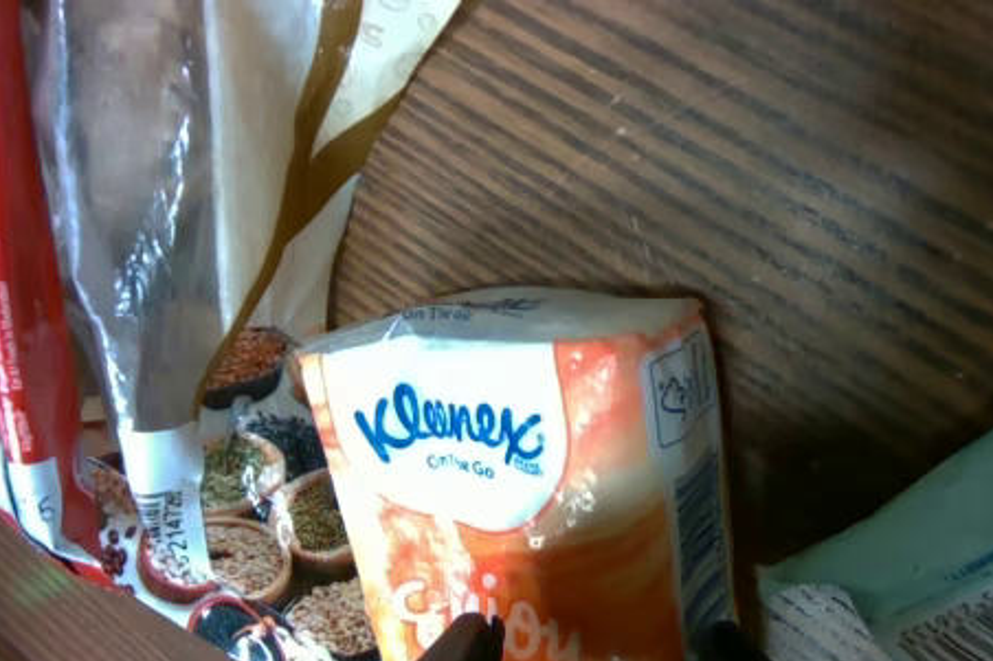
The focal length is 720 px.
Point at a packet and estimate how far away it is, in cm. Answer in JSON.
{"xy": [515, 402], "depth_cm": 8.3}
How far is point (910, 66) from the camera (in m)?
0.080
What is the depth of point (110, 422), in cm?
10.8
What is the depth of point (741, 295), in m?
0.096
